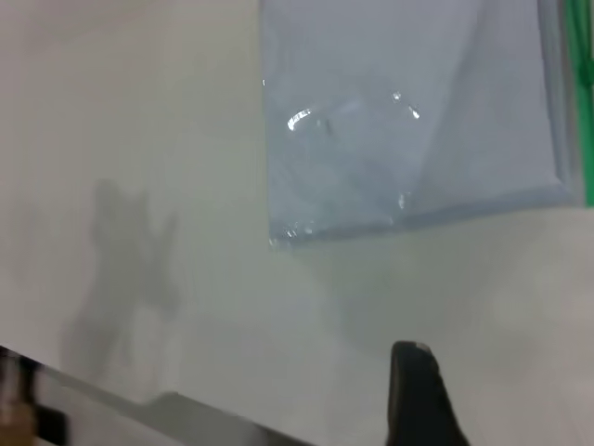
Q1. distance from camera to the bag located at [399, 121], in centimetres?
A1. Maybe 35.3 cm.

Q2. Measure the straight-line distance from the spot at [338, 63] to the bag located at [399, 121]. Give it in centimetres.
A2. Roughly 6.6 cm.

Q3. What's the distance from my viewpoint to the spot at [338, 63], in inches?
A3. I'd say 15.1 in.

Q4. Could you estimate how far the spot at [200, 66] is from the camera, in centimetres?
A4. It's about 48.5 cm away.

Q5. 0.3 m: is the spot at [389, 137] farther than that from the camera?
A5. yes

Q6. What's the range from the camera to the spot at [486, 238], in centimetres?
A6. That's 31.6 cm.

